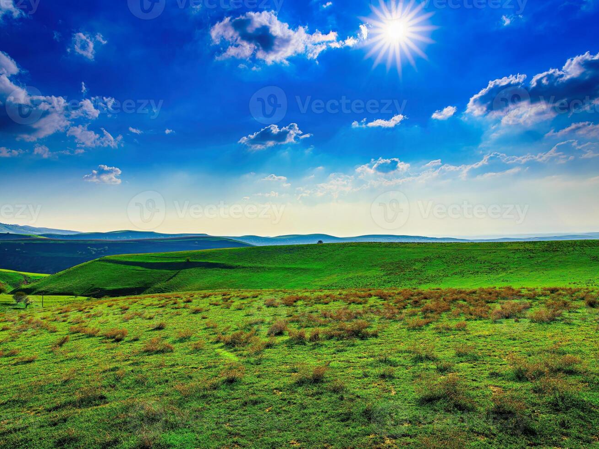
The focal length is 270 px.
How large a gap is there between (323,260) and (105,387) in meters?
63.0

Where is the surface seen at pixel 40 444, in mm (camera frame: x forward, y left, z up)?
(6934, 6637, -5656)

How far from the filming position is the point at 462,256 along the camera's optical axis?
58.4 metres

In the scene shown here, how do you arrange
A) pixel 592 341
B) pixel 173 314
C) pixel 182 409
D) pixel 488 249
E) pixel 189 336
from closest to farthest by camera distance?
pixel 182 409
pixel 592 341
pixel 189 336
pixel 173 314
pixel 488 249

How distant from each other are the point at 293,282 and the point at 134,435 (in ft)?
158

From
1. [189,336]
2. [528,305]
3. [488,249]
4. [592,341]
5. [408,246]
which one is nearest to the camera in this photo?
[592,341]

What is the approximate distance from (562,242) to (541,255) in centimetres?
1688

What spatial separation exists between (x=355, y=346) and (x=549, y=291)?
22.3 m

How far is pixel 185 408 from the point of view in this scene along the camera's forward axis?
27.0 feet

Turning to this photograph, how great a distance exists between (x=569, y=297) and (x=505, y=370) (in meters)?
18.0

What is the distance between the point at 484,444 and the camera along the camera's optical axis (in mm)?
6081

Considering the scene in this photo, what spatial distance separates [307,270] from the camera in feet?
209

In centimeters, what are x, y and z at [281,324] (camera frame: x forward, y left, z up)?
(1706, 113, -634)

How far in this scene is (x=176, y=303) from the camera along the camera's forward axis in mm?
27870

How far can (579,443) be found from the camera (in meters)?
5.87

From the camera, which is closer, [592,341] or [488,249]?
[592,341]

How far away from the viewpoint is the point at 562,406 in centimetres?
710

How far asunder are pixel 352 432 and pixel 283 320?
12.1 m

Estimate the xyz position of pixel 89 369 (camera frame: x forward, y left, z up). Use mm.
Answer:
(11468, 8911, -6183)

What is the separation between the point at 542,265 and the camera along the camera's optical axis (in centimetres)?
4539

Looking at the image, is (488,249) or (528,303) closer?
(528,303)

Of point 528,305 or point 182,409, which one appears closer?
point 182,409

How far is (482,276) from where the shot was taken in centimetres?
4236
